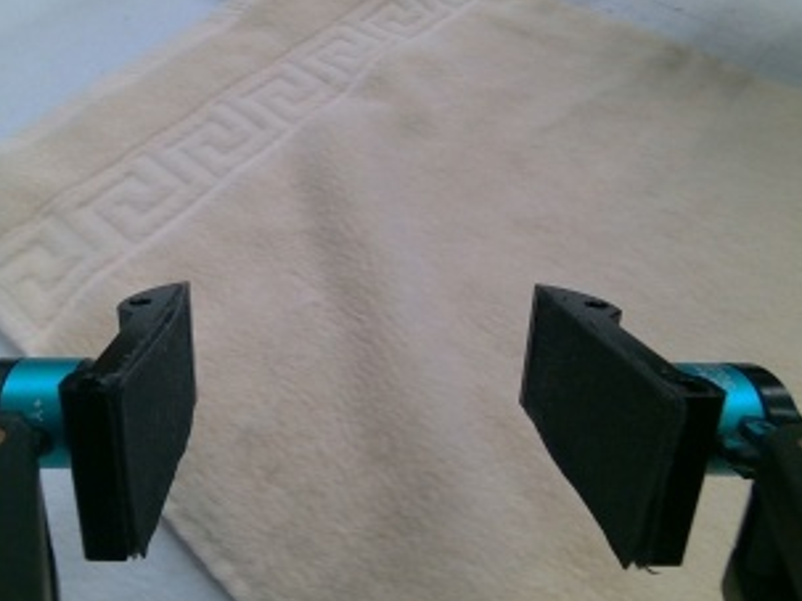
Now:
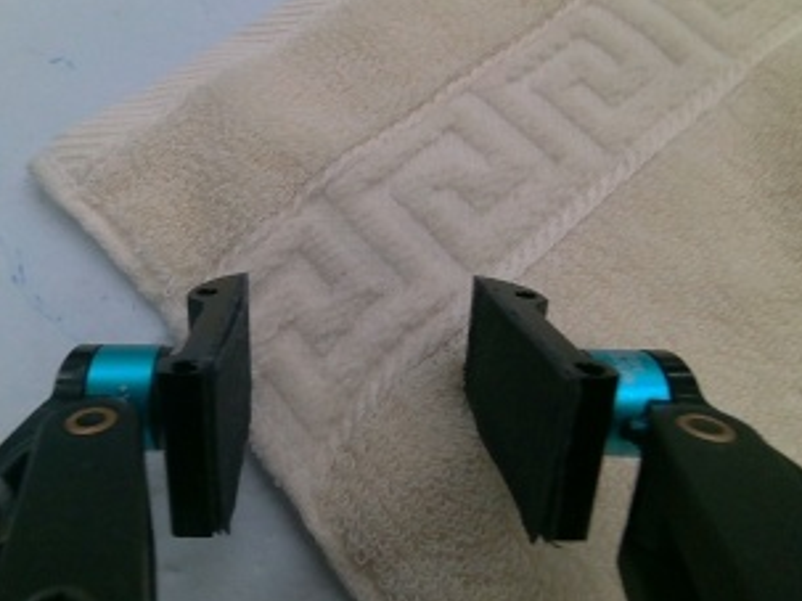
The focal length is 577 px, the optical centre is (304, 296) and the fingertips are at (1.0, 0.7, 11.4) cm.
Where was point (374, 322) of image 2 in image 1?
[77, 270]
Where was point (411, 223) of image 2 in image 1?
[102, 221]
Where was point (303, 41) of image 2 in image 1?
[48, 136]
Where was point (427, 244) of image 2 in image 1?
[109, 231]
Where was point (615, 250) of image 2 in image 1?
[225, 223]
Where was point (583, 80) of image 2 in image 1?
[208, 142]
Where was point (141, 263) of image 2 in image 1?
out of view
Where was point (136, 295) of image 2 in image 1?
out of view
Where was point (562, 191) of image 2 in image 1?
[189, 198]
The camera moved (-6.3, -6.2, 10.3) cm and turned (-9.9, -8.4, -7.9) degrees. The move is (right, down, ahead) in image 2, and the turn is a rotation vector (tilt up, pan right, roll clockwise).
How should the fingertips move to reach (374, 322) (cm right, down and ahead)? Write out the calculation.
In image 1: (77, 270)
Lens distortion: small
Without the rotation = (77, 270) rotated by (9.9, 8.4, 7.9) degrees = (178, 147)
Disparity in x = 178 - 374 = -196 px
Pixels from centre = 178 - 304 = -126 px
Depth = (focal length · move right - pixels from centre · move ahead) / disparity = (577 · (-6.3) - (-126) · 10.3) / (-196) = (-3635.1 - (-1297.8)) / (-196) = -2337.3 / (-196) = 11.9 cm
Right of the camera = (x - centre x) · depth / focal length = (374 - 304) · 11.9 / 577 = 1.4 cm
Down from the camera = (y - centre y) · depth / focal length = (322 - 296) · 11.9 / 577 = 0.5 cm
From the fingertips = (right, down, depth) - fingertips = (1.4, 0.5, 11.9) - (1.0, 0.7, 11.4) = (0.4, -0.2, 0.5) cm
Would closing now pinch that exact spot? maybe
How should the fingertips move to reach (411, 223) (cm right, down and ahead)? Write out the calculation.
In image 1: (102, 221)
Lens distortion: small
Without the rotation = (102, 221) rotated by (9.9, 8.4, 7.9) degrees = (206, 100)
Disparity in x = 206 - 411 = -205 px
Pixels from centre = 206 - 304 = -98 px
Depth = (focal length · move right - pixels from centre · move ahead) / disparity = (577 · (-6.3) - (-98) · 10.3) / (-205) = (-3635.1 - (-1009.4)) / (-205) = -2625.7 / (-205) = 12.8 cm
Right of the camera = (x - centre x) · depth / focal length = (411 - 304) · 12.8 / 577 = 2.4 cm
Down from the camera = (y - centre y) · depth / focal length = (223 - 296) · 12.8 / 577 = -1.6 cm
From the fingertips = (right, down, depth) - fingertips = (2.4, -1.6, 12.8) - (1.0, 0.7, 11.4) = (1.4, -2.3, 1.4) cm
Would closing now pinch that exact spot? no
